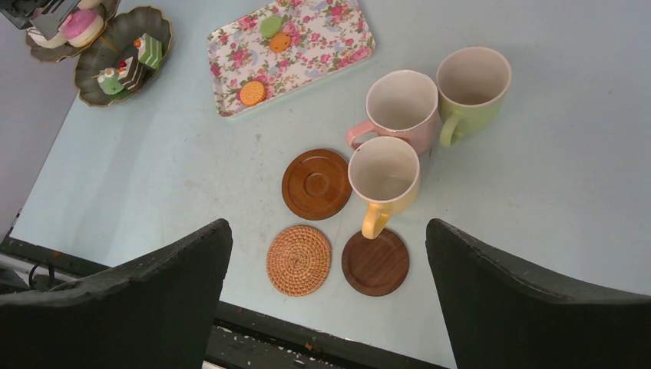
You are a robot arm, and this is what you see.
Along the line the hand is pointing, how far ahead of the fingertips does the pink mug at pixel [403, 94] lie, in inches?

Approx. 10.6 inches.

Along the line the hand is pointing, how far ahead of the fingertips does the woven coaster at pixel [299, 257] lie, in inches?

Approx. 5.5 inches.

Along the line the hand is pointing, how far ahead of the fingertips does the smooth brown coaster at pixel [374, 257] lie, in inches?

Approx. 4.9 inches.

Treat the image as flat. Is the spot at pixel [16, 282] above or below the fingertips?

The spot at pixel [16, 282] appears below the fingertips in the image.

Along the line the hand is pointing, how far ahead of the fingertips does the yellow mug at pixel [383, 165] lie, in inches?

Approx. 8.3 inches.

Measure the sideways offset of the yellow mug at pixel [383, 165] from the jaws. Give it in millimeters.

From here, 72 millimeters to the right.

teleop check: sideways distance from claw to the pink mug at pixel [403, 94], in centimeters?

Around 9.5 centimeters to the right.

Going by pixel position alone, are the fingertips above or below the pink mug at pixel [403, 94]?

The fingertips appear below the pink mug at pixel [403, 94] in the frame.

